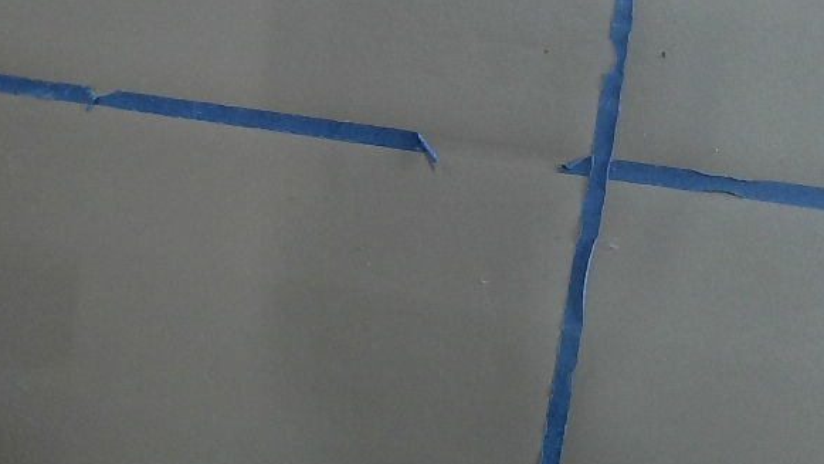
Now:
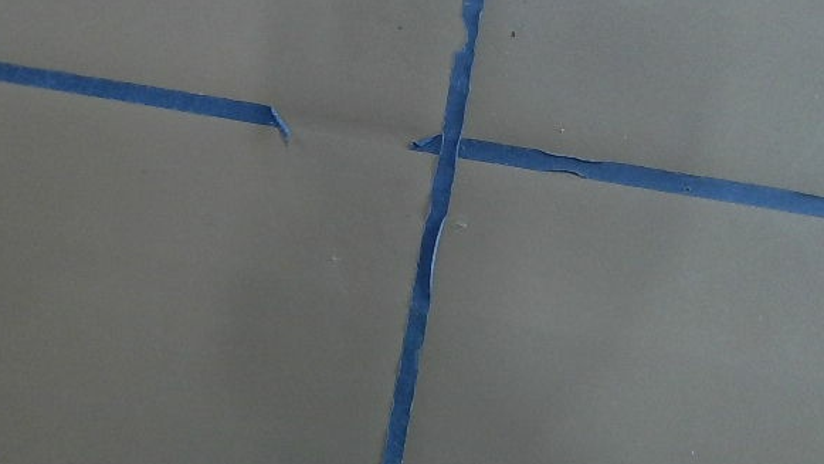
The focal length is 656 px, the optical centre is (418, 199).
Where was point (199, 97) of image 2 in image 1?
[345, 124]
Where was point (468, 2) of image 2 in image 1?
[616, 23]
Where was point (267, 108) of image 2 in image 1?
[413, 134]
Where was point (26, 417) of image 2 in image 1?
[177, 442]
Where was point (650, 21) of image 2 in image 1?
[805, 39]
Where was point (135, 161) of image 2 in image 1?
[282, 188]
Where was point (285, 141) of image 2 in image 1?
[433, 166]
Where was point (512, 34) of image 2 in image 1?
[662, 55]
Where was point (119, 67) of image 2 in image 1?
[265, 97]
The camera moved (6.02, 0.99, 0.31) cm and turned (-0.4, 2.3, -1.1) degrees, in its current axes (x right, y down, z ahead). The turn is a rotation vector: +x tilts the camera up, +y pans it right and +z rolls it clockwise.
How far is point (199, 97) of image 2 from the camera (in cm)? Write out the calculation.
In image 1: (345, 124)
Lens distortion: small
Corrected for the turn = (345, 124) rotated by (0.4, -2.3, 1.1) degrees = (320, 117)
Parallax in x = 320 - 199 = 121 px
Pixels from centre = 320 - 418 = -98 px
Depth = (focal length * move right - pixels from centre * move ahead) / parallax = (656 * 6.02 - (-98) * 0.31) / 121 = (3949.12 - (-30.38)) / 121 = 3979.5 / 121 = 32.9 cm
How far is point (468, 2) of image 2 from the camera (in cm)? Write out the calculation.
In image 1: (616, 23)
Lens distortion: small
Corrected for the turn = (616, 23) rotated by (0.4, -2.3, 1.1) degrees = (591, 24)
Parallax in x = 591 - 468 = 123 px
Pixels from centre = 591 - 418 = 173 px
Depth = (focal length * move right - pixels from centre * move ahead) / parallax = (656 * 6.02 - 173 * 0.31) / 123 = (3949.12 - 53.63) / 123 = 3895.49 / 123 = 31.7 cm
